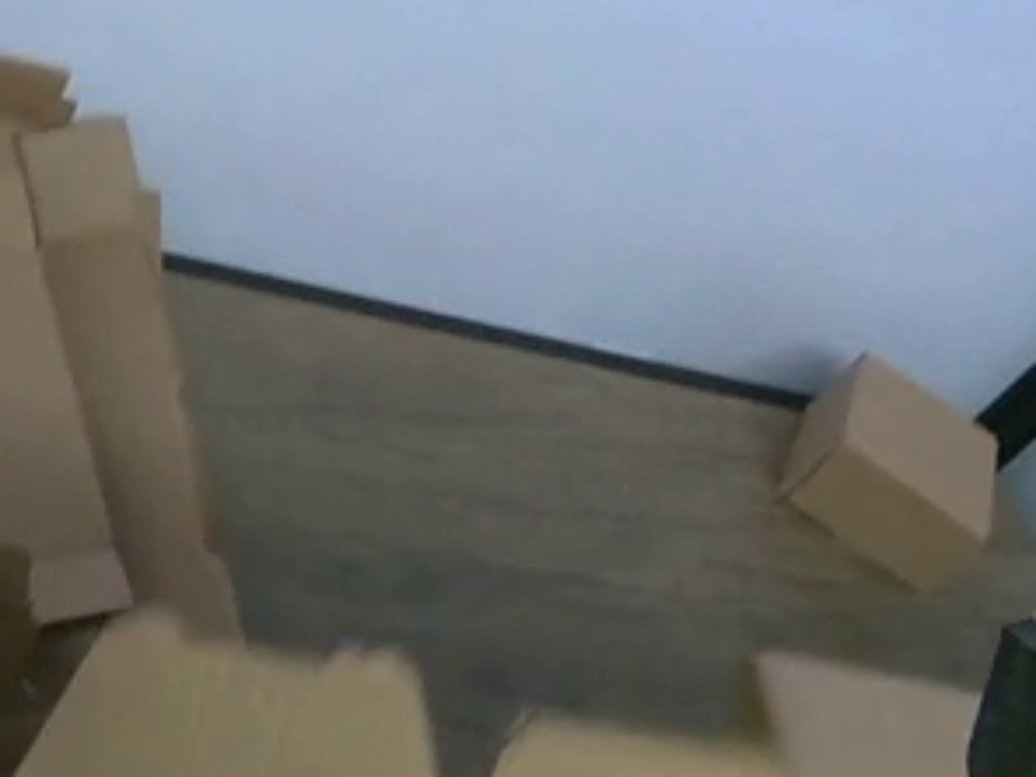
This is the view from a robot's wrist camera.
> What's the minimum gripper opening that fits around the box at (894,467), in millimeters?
131
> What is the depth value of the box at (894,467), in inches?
32.4
